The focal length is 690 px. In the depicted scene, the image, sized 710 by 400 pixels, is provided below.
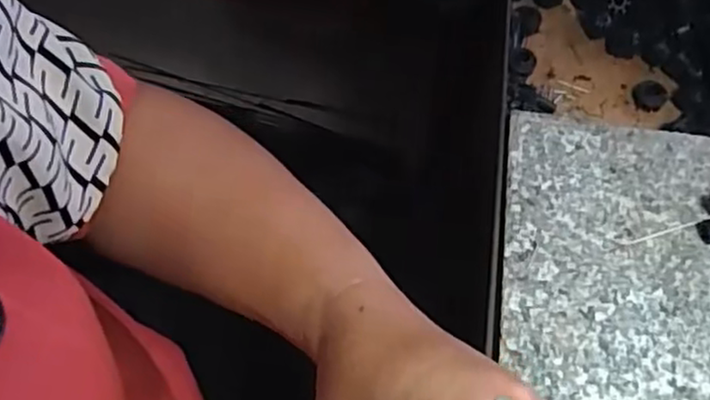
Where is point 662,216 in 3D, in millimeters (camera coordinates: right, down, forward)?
(168, 9, 367)

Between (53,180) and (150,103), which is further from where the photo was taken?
(150,103)

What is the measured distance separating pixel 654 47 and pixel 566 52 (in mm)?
55

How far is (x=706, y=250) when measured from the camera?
358 mm

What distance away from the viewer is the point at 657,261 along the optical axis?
14.00 inches

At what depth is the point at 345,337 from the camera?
0.240 metres

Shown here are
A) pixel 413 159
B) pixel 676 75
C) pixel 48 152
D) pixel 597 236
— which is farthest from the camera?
pixel 413 159

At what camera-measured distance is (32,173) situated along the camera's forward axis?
0.277 meters

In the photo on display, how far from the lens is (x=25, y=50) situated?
0.953 ft

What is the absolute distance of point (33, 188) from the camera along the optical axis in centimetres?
28.6

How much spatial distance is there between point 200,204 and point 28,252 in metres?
0.077

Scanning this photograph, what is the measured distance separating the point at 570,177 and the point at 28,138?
26.7 centimetres

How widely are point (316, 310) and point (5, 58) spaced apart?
15.7 centimetres

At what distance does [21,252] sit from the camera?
26.0 centimetres

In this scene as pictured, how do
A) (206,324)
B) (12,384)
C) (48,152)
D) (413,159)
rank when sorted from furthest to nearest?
(413,159) > (206,324) > (48,152) > (12,384)

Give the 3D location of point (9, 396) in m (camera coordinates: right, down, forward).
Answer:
(-0.112, 0.064, 0.233)

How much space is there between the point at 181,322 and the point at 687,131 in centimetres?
36.0

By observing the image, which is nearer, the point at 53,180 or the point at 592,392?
the point at 53,180

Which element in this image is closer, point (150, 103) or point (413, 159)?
point (150, 103)

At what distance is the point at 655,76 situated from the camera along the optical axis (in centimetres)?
43.5

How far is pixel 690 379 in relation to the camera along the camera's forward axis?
0.330 m

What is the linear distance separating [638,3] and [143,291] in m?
0.393

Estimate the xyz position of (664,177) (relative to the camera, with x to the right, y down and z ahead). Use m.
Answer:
(0.175, -0.013, 0.378)
